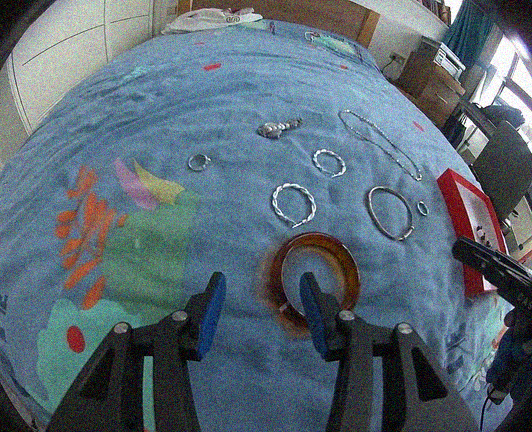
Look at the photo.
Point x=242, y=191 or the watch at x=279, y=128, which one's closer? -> point x=242, y=191
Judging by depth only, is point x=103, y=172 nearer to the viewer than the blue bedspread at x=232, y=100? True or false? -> True
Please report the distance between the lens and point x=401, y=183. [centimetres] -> 22
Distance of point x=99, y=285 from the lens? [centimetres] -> 12
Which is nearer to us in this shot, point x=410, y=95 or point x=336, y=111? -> point x=336, y=111
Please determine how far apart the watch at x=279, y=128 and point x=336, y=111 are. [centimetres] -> 13
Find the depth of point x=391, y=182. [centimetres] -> 21
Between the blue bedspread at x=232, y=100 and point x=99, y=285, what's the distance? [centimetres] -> 27
